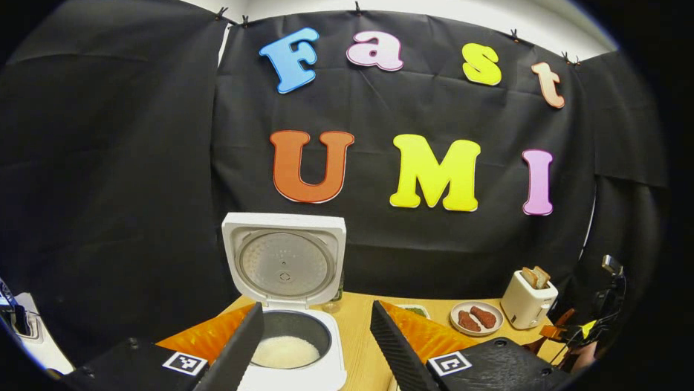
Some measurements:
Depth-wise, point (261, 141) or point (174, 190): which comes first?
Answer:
Point (174, 190)
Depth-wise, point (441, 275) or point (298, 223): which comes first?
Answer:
Point (298, 223)
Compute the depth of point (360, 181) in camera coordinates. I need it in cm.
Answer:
Approx. 79.9cm
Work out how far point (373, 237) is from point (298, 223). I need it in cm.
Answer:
Approx. 45.8cm
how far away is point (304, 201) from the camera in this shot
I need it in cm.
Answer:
Approx. 80.7cm
